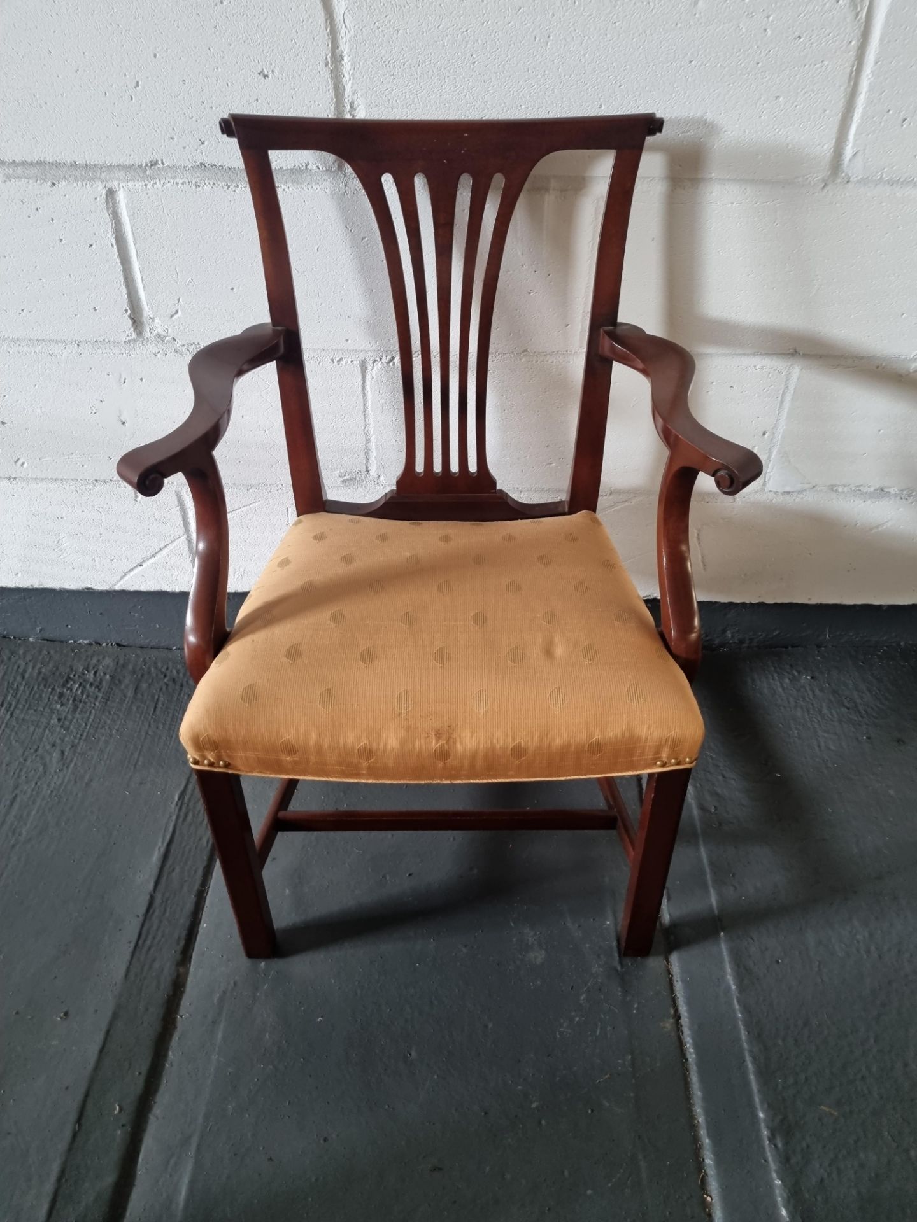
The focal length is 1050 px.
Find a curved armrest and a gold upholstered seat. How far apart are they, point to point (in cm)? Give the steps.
Curved armrest: at (203, 478), depth ≈ 113.3 cm
Gold upholstered seat: at (442, 659), depth ≈ 113.5 cm
Gap in the image plane ≈ 32.3 cm
Depth gap = 113.5 - 113.3 = 0.2 cm
Total distance = sqrt(gap in the image plane^2 + depth gap^2) = sqrt(32.3^2 + 0.2^2) = 32.3 cm
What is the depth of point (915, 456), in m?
1.638
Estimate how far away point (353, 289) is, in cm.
148.3
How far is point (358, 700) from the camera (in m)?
1.097
